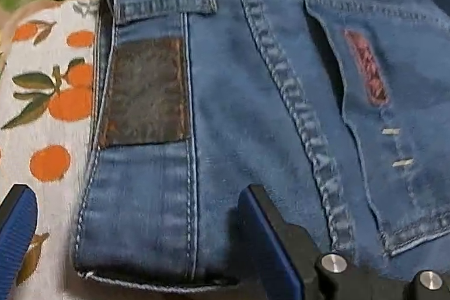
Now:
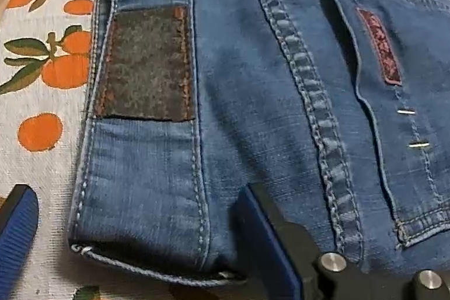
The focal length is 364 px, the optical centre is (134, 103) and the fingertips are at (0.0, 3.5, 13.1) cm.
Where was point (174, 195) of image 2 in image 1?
[164, 215]
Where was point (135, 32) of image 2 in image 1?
[135, 64]
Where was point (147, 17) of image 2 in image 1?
[145, 49]
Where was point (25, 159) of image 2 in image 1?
[37, 188]
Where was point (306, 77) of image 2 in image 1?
[295, 101]
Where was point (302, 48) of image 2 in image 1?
[291, 74]
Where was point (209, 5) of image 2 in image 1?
[203, 35]
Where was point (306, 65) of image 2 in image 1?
[295, 90]
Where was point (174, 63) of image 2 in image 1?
[170, 90]
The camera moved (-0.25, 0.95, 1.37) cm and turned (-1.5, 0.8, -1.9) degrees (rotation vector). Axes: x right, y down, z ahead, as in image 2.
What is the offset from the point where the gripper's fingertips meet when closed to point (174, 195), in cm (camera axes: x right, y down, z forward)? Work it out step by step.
Same point in image 1: (164, 215)
Lens distortion: too large to triangulate
Depth by eye ≈ 11.2 cm
Right of the camera = (x − centre x) × depth / focal length = (174 − 134) × 11.2 / 364 = 1.2 cm
Down from the camera = (y − centre y) × depth / focal length = (195 − 103) × 11.2 / 364 = 2.8 cm
From the fingertips = (right, down, depth) − fingertips = (1.2, 2.8, 11.2) − (0.0, 3.5, 13.1) = (1.2, -0.7, -1.9) cm
Between the fingers? maybe
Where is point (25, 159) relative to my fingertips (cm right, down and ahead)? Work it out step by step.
Same point in image 1: (37, 188)
Lens distortion: too large to triangulate
Depth by eye ≈ 14.0 cm
Right of the camera ≈ -4.4 cm
Down from the camera ≈ 2.2 cm
From the fingertips = (right, down, depth) − fingertips = (-4.4, 2.2, 14.0) − (0.0, 3.5, 13.1) = (-4.4, -1.3, 0.9) cm
Between the fingers? maybe
